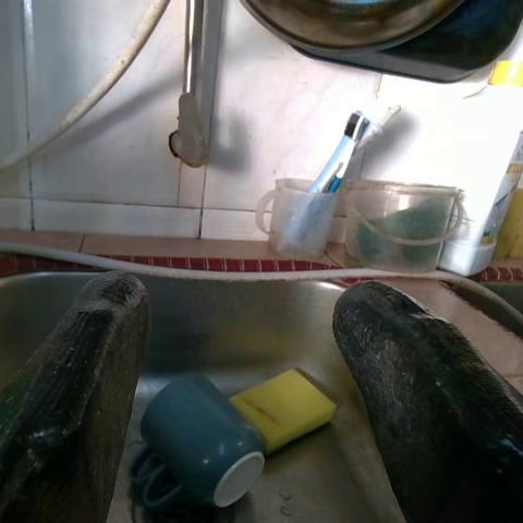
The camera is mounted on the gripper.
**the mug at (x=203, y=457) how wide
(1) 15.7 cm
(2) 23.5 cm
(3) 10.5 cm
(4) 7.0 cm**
3

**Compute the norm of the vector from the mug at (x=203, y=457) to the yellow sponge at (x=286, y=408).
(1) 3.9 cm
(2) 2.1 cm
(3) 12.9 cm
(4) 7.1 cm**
3

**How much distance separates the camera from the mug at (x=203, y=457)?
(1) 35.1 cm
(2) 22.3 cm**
1

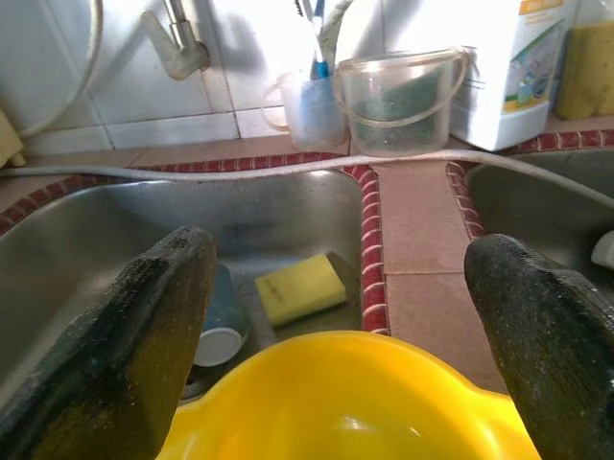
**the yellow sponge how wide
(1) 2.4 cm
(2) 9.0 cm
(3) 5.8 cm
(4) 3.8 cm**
2

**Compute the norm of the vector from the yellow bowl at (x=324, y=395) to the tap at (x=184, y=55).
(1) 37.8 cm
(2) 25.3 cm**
1

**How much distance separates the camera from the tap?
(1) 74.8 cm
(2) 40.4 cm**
2

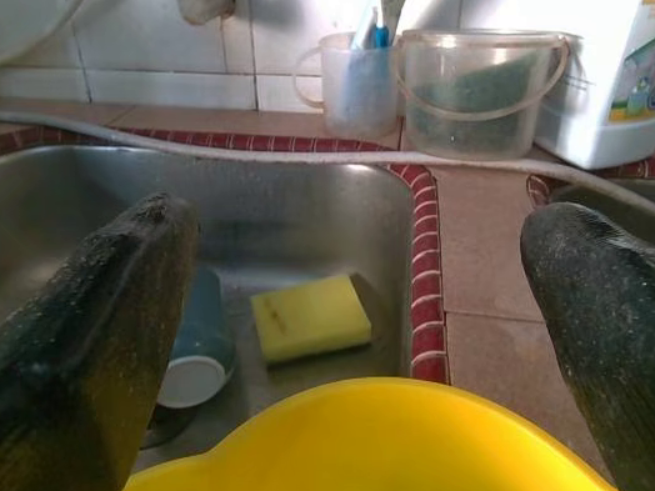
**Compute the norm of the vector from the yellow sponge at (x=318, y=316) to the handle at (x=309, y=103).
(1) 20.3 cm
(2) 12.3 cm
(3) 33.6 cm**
1

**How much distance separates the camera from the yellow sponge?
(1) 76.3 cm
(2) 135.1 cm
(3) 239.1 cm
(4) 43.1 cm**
4

